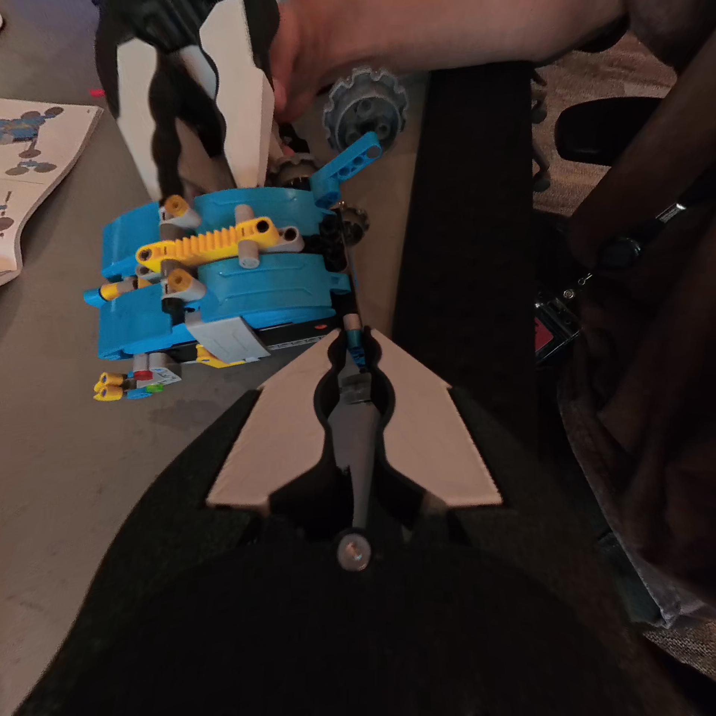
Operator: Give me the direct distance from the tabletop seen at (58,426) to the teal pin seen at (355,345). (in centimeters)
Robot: 21.6
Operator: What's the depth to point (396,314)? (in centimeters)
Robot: 22.5
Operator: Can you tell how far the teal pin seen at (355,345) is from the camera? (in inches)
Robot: 5.3
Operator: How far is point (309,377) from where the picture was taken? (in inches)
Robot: 3.9
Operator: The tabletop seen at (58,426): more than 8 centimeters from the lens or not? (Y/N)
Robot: Y
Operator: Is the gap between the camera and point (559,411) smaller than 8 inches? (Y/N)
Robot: N
